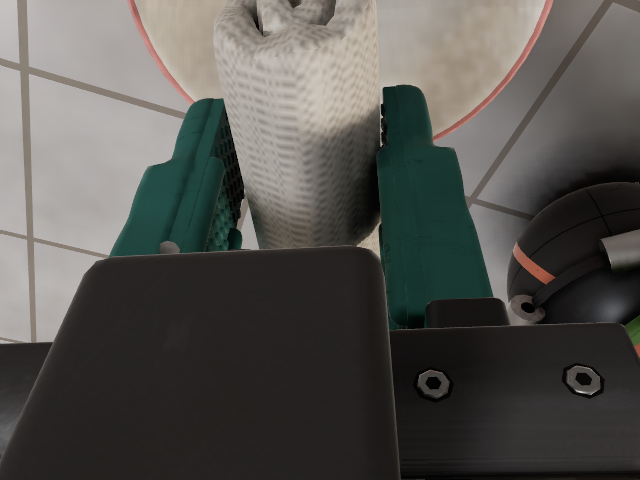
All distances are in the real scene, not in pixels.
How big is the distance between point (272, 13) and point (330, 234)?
0.047m

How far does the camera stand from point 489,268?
601mm

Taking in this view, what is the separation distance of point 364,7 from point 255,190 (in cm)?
4.4

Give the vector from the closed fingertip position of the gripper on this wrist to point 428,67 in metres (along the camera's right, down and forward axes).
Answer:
(0.060, -0.063, 0.142)

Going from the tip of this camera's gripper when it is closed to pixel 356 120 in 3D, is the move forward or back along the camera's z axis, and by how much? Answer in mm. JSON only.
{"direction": "back", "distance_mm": 41}

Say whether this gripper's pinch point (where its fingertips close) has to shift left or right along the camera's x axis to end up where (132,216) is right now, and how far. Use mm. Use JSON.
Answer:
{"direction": "left", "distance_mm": 35}

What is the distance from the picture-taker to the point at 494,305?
0.285 ft

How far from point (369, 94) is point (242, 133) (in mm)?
28

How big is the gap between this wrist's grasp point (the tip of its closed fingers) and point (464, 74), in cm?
14.6

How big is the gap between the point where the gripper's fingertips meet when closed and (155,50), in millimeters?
120

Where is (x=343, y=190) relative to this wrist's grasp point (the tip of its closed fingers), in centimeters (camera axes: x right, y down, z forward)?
(0.8, 1.8, -3.4)

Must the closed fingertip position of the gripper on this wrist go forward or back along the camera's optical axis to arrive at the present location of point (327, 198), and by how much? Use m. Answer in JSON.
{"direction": "back", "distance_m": 0.037}

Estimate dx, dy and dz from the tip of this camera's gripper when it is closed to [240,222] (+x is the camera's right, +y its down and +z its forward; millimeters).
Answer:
(-77, 11, 410)

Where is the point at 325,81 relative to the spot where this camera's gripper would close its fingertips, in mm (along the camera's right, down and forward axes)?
(4, 0, -55)

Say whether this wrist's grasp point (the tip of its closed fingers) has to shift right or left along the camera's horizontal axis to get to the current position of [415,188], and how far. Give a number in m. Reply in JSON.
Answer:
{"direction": "right", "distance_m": 0.022}

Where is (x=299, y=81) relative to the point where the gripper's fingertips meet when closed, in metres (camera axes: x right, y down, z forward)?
(-0.001, 0.001, -0.058)

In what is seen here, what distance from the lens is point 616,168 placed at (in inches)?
19.94

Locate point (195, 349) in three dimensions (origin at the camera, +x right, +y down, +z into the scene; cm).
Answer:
(-1.1, 1.0, 4.9)

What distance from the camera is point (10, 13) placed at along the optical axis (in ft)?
1.389

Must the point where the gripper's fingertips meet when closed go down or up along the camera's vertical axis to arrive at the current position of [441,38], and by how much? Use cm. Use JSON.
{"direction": "up", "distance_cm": 8.0}
